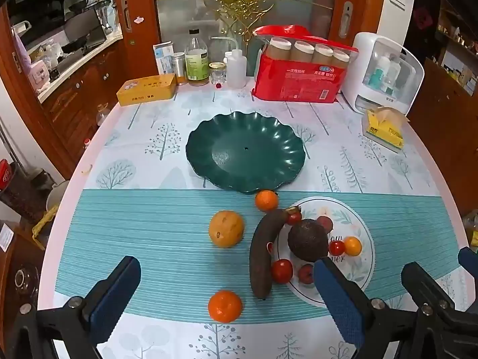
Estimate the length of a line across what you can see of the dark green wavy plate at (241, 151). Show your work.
Physical size ≈ 24.1 cm
Edge pixels: (185, 150), (305, 154)
Apparent size = sqrt((305 - 185)^2 + (154 - 150)^2) = 120 px
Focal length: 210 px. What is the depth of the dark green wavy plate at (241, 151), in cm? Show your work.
Distance from the camera = focal length * physical size / apparent size = 210 * 24.1 / 120 = 42.2 cm
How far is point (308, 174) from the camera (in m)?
0.40
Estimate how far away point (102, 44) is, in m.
1.24
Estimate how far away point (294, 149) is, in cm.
40.9
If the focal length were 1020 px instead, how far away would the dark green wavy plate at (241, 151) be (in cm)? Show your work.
Distance from the camera = focal length * physical size / apparent size = 1020 * 24.1 / 120 = 204.8 cm
